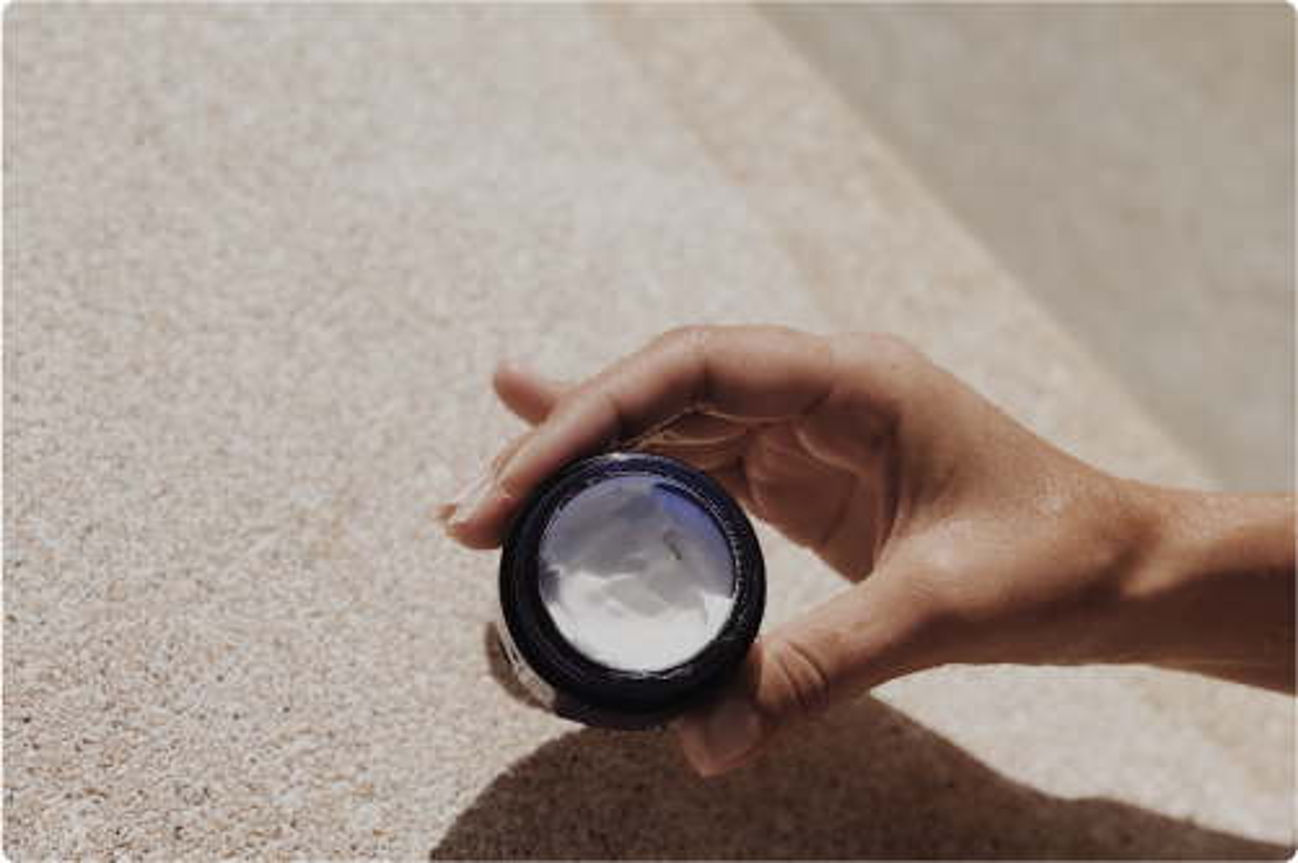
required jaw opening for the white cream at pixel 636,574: 4.3 centimetres
